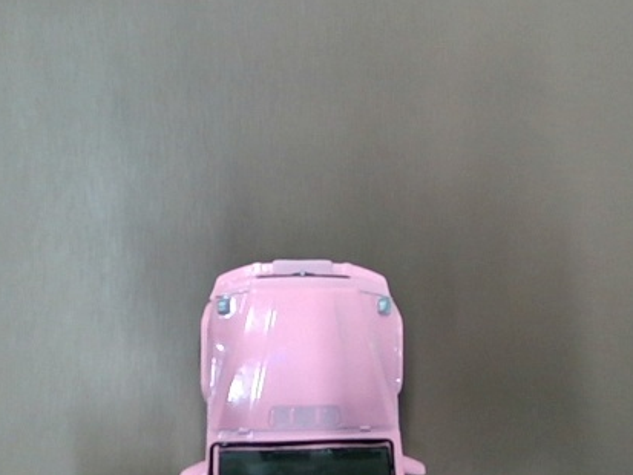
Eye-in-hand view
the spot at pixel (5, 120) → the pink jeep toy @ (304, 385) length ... 10.8 cm
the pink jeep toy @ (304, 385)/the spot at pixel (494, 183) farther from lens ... the spot at pixel (494, 183)
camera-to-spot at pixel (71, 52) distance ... 16.9 cm
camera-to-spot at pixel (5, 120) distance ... 16.6 cm
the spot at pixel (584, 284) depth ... 18.0 cm
